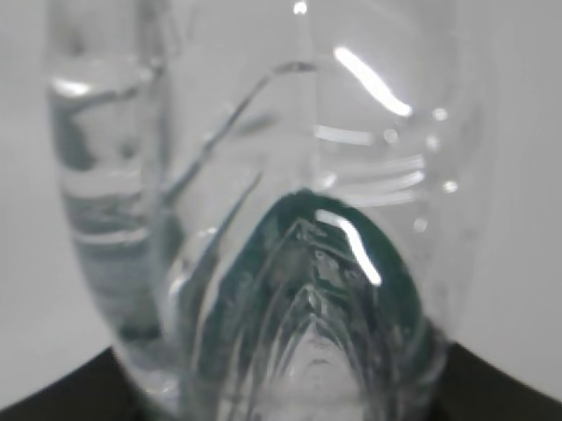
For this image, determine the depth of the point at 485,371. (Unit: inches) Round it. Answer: roughly 3 inches
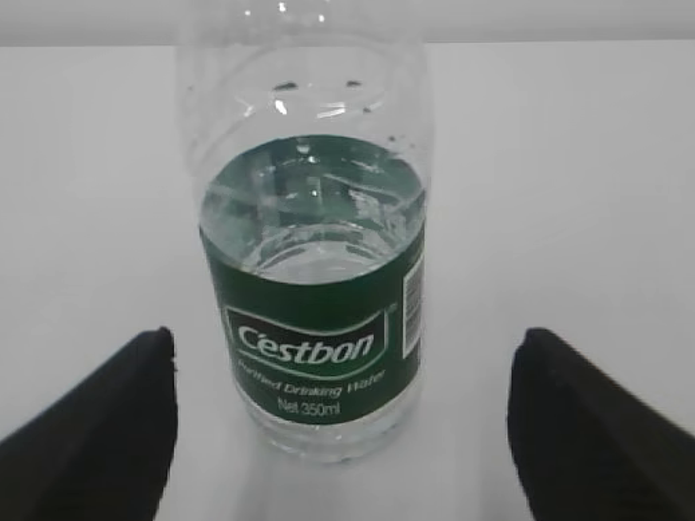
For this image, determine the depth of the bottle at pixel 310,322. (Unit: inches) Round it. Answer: roughly 6 inches
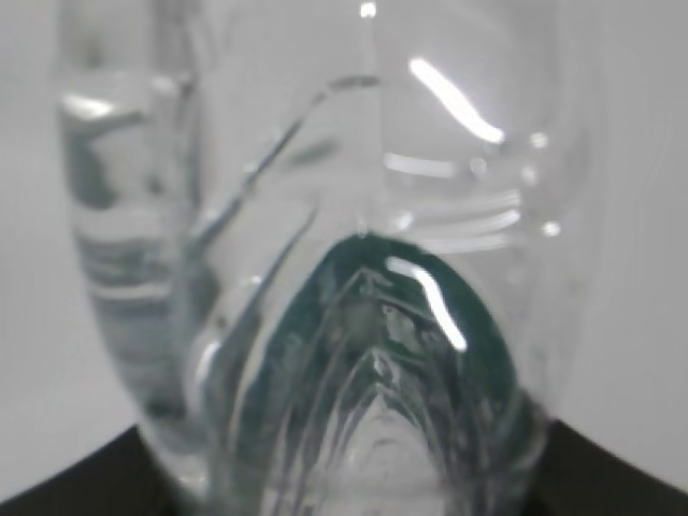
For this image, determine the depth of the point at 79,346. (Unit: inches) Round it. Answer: roughly 13 inches
